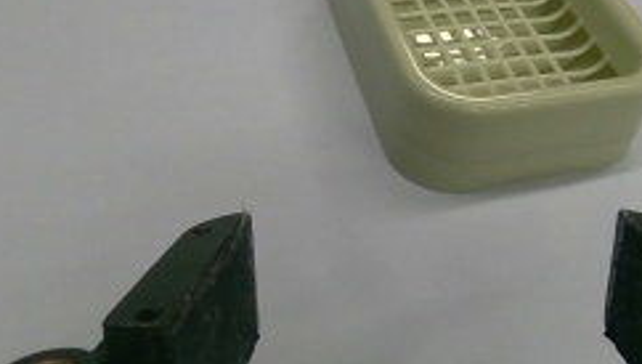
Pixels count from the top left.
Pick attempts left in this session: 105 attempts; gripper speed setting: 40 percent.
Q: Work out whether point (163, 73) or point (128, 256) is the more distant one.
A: point (163, 73)
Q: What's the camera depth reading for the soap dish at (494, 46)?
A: 192 millimetres
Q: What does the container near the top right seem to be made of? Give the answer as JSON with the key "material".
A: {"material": "plastic"}
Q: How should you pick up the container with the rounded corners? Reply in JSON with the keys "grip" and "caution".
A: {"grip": "close the jaws gently on the outside of its walls", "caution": "keep it level and avoid squeezing hard or catching the insert"}
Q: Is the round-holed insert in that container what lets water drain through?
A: The insert has a grid of roughly square openings rather than round holes, and it does look like it would let water drain through.
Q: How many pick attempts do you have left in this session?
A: I have 105 pick attempts left in this session.
